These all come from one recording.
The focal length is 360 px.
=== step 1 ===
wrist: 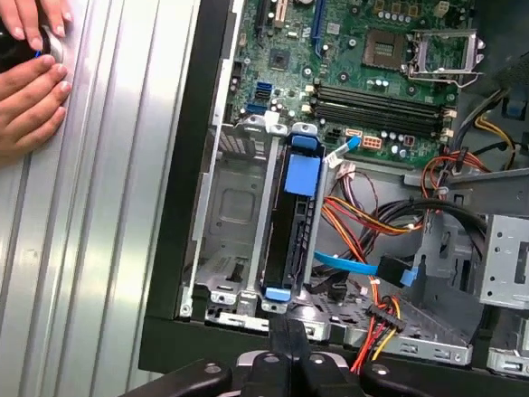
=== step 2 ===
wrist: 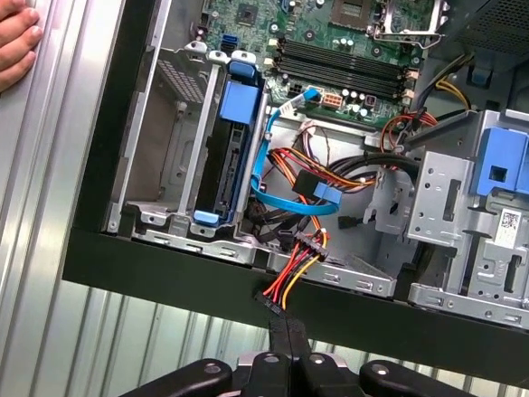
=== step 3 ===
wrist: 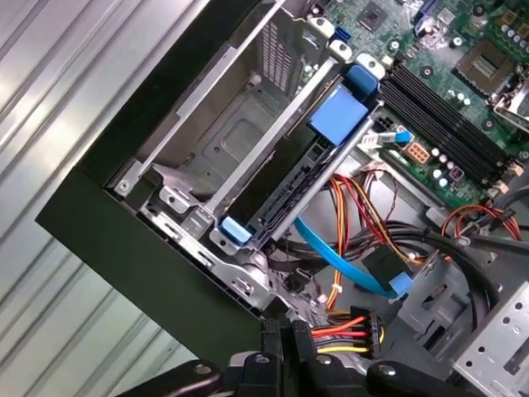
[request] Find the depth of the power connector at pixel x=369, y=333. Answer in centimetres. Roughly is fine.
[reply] around 17 centimetres
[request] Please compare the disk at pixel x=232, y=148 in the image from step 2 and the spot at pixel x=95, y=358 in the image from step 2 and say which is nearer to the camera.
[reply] the disk at pixel x=232, y=148 in the image from step 2
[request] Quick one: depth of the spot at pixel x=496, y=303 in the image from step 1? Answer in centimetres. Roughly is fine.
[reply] around 24 centimetres
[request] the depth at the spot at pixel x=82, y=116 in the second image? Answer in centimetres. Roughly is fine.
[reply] around 40 centimetres
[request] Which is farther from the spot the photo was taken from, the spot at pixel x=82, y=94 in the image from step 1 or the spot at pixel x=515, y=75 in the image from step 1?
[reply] the spot at pixel x=82, y=94 in the image from step 1
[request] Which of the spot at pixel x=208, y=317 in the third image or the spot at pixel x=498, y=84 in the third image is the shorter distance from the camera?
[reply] the spot at pixel x=208, y=317 in the third image
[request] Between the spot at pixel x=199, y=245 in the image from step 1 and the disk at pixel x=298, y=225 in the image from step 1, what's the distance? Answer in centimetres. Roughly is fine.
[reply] around 7 centimetres
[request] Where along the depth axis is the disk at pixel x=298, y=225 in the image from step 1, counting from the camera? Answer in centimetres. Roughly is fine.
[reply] around 25 centimetres
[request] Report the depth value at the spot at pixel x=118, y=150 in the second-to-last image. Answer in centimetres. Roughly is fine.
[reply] around 23 centimetres
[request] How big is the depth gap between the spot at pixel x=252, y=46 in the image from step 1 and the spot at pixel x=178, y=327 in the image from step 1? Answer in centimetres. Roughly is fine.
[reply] around 16 centimetres
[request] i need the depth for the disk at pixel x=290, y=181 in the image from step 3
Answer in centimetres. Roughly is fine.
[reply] around 20 centimetres
